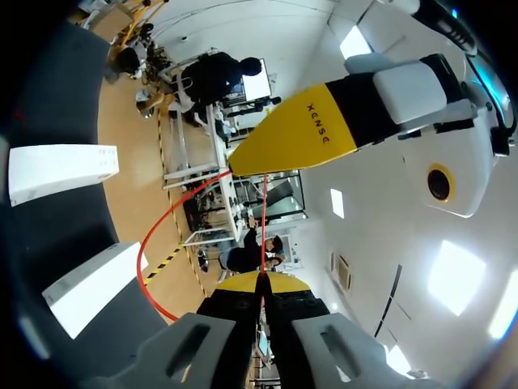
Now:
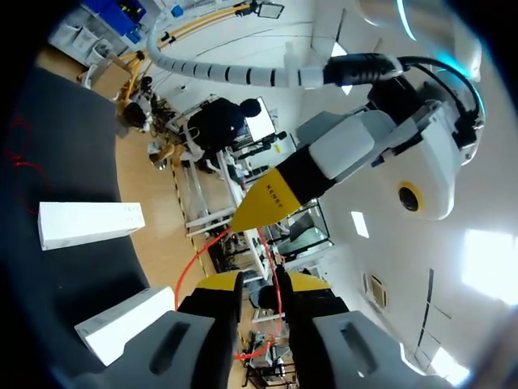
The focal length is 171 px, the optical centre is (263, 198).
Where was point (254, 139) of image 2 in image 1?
[247, 99]
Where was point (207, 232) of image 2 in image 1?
[185, 185]
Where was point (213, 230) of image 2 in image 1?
[190, 184]
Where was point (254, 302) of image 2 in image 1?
[223, 263]
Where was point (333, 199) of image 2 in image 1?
[315, 174]
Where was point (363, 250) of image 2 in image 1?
[336, 230]
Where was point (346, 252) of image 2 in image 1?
[318, 227]
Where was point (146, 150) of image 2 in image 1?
[134, 97]
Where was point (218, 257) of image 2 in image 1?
[193, 213]
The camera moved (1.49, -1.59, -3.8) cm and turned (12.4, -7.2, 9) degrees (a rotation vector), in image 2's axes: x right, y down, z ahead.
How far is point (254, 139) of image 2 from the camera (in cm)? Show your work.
In image 1: (247, 99)
Lens distortion: too large to triangulate
Depth ≈ 228.0 cm
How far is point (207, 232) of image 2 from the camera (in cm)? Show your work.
In image 1: (185, 185)
Lens distortion: too large to triangulate
Depth ≈ 241.8 cm
